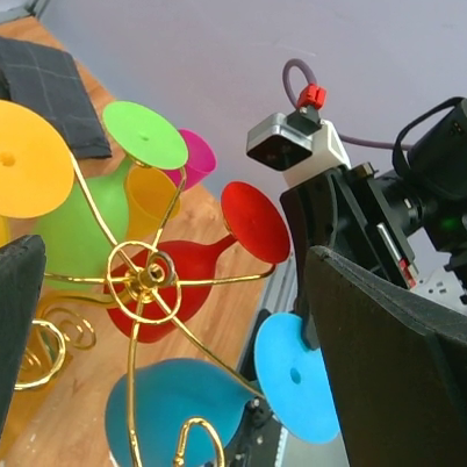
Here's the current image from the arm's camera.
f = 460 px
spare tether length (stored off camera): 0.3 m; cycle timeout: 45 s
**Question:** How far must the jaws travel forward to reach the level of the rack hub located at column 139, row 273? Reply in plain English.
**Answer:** Estimated 6.4 centimetres.

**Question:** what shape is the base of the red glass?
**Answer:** A flat round disc

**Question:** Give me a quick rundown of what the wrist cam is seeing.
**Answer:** A gold wire rack with curved arms stands over a wooden surface, with colorful wine-glass-shaped items in green, red, blue and yellow around it. Black robot hardware with a small boxy camera is on the right, and dark gripper fingers show at the left and right edges. A dark folded cloth lies at the upper left.

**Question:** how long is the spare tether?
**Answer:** The spare tether is 0.3 m long.

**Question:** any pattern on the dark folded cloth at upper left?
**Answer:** Thin lighter grid lines

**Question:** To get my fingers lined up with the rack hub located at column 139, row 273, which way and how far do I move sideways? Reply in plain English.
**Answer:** I'd say 2.2 centimetres to the left.

